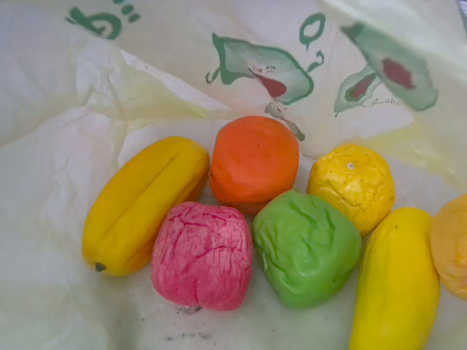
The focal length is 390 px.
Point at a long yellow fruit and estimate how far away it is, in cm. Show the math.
Location: (162, 178)
Edge pixels: (93, 267), (191, 140)
Apparent span = √((191 − 93)² + (267 − 140)²) = 160 px
Actual span ≈ 11.0 cm
Distance = focal length × actual span ÷ apparent span = 390 × 11.0 ÷ 160 = 26.8 cm
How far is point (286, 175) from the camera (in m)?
0.301
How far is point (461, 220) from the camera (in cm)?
25.8
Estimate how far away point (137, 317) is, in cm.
26.4
